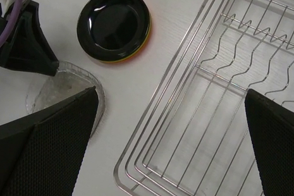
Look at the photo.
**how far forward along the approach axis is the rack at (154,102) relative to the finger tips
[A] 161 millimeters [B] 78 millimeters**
A

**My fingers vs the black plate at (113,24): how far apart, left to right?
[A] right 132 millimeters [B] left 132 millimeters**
B

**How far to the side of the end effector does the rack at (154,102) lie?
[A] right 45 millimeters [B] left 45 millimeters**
B

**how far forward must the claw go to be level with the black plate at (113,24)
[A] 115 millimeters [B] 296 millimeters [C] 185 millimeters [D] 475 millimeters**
B

